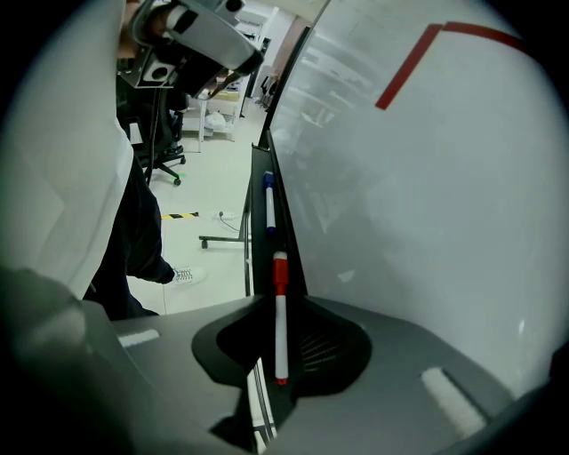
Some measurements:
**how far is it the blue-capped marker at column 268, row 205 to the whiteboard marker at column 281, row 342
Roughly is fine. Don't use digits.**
one hundred forty-eight millimetres

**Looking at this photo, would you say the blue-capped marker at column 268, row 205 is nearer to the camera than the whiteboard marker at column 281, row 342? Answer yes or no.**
no

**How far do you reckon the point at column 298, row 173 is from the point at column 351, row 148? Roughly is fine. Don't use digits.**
eighty millimetres

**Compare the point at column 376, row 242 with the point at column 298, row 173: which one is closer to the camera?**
the point at column 376, row 242

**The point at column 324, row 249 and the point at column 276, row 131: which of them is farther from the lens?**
the point at column 276, row 131

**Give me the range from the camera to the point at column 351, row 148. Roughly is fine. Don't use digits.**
seventy-nine millimetres

